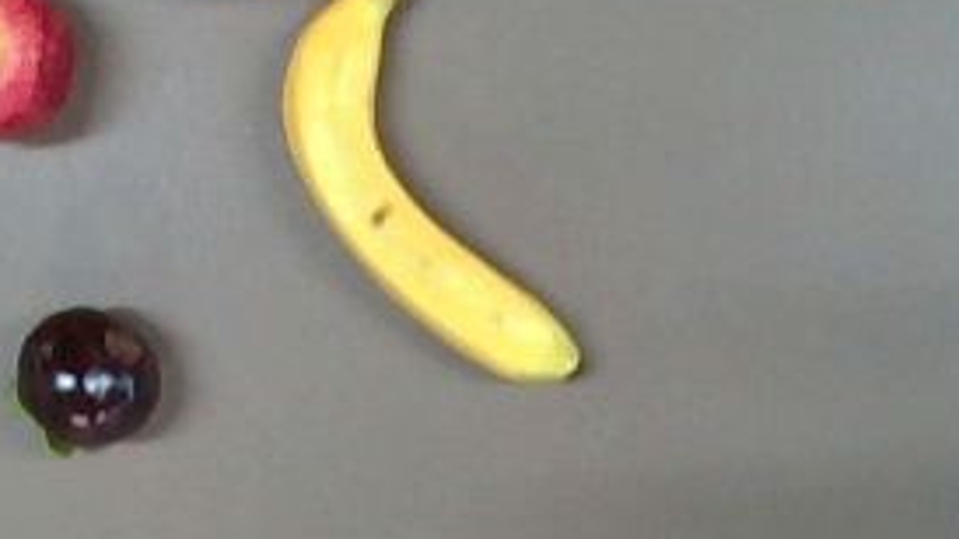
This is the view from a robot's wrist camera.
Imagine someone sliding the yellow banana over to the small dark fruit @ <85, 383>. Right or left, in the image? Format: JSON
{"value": "left"}
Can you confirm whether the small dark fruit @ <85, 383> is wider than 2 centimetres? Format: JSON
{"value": true}
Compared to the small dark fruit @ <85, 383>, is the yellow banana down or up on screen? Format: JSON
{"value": "up"}
